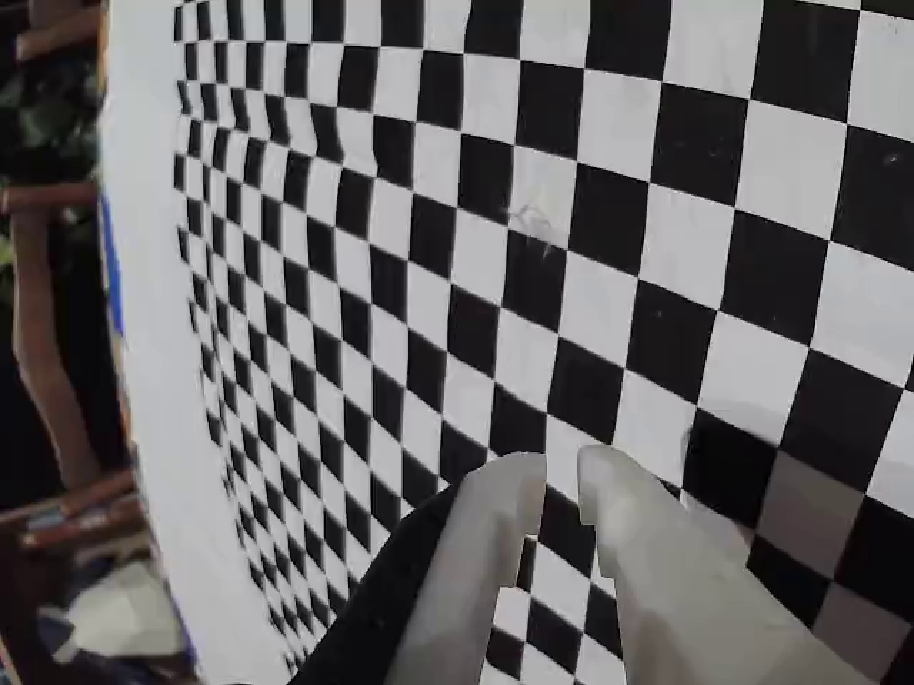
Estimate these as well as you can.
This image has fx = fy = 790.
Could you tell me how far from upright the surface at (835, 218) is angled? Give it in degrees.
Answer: 90
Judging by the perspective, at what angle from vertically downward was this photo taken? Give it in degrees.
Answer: 55
